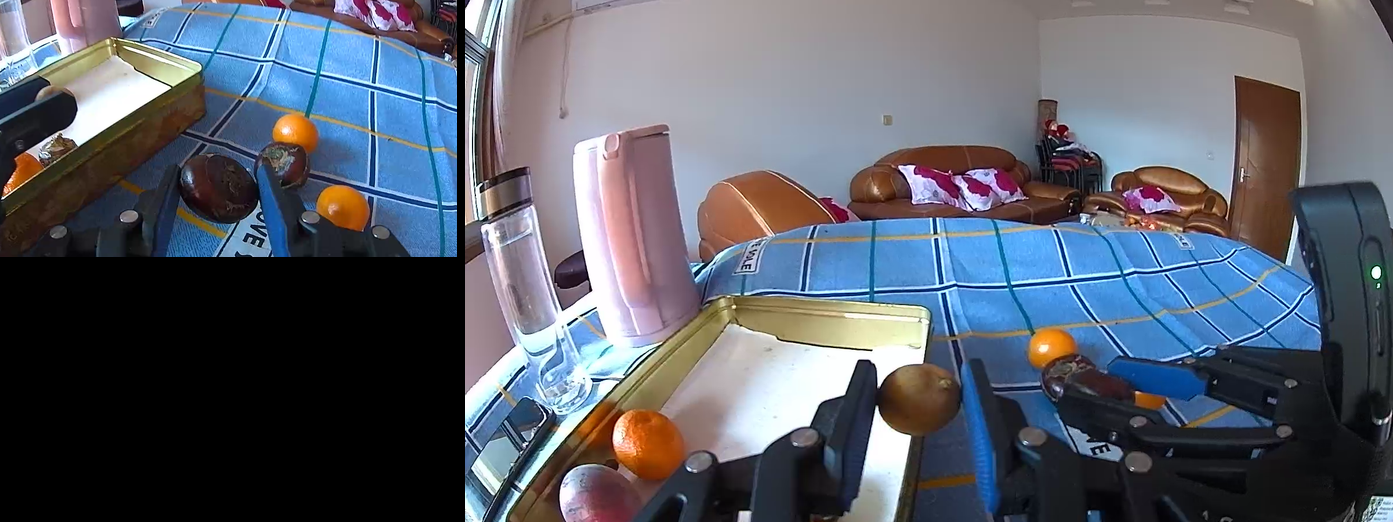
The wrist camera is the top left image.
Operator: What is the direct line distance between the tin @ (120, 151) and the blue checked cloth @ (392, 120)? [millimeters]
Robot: ~284 millimeters
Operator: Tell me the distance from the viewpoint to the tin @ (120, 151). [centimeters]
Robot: ~17.6 centimeters
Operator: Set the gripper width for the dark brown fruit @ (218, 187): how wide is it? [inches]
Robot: ~1.5 inches
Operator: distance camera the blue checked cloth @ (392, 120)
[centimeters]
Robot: ~22.9 centimeters
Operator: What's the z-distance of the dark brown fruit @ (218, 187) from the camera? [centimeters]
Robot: ~10.2 centimeters
